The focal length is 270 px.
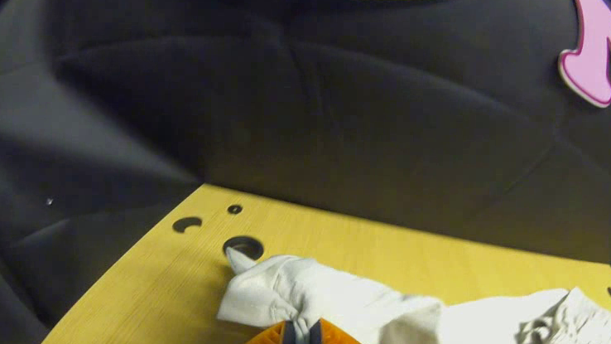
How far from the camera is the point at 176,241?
31.4 centimetres

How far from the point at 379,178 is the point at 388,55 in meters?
0.167

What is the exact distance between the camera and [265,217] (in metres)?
0.382

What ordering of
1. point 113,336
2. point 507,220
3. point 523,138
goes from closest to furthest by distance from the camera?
point 113,336 → point 523,138 → point 507,220

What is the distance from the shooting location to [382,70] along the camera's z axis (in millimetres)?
226

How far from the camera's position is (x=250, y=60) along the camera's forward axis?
9.69 inches

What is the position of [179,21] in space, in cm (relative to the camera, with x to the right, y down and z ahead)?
(-13.1, -19.0, 21.7)

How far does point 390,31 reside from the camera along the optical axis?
198 millimetres

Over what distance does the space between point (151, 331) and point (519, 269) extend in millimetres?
555

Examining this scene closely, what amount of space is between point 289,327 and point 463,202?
29.4cm

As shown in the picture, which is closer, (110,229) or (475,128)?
(475,128)

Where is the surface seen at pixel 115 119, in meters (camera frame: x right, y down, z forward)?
(-0.284, -0.102, 0.321)

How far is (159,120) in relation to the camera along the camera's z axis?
1.044 feet

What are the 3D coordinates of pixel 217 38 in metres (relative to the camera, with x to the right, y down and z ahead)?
(-0.088, -0.159, 0.231)

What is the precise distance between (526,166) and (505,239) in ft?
0.550

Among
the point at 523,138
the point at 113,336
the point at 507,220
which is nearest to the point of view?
the point at 113,336

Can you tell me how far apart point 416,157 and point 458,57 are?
5.38 inches

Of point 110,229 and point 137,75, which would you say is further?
point 110,229

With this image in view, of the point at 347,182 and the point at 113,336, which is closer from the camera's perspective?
the point at 113,336

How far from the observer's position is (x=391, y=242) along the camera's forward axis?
363mm

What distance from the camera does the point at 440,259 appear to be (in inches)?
13.39

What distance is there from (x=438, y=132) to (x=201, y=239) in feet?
1.067

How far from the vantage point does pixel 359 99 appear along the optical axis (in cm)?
25.2
